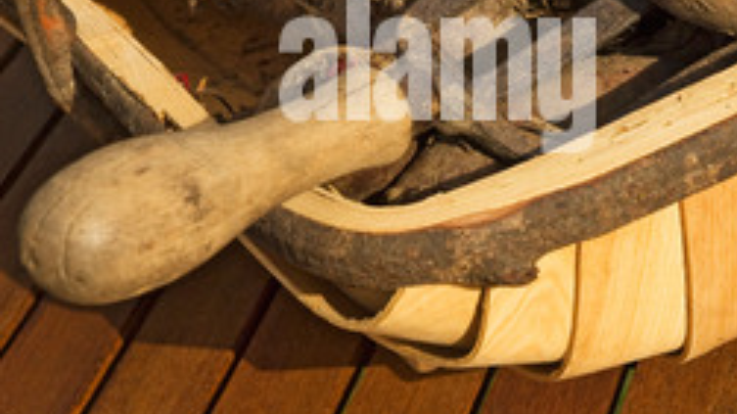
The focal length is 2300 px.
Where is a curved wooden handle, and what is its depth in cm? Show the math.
Pixel: (186, 198)
Edge pixels: (22, 259), (409, 115)
Size in the image = √((409 - 22)² + (259 - 115)²) = 413 px
Physical size ≈ 12.2 cm
Distance from the camera = focal length · physical size / size in the image = 2300 · 12.2 / 413 = 67.9 cm
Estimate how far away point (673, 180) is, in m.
0.697
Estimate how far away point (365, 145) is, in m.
0.724
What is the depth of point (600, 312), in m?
0.733
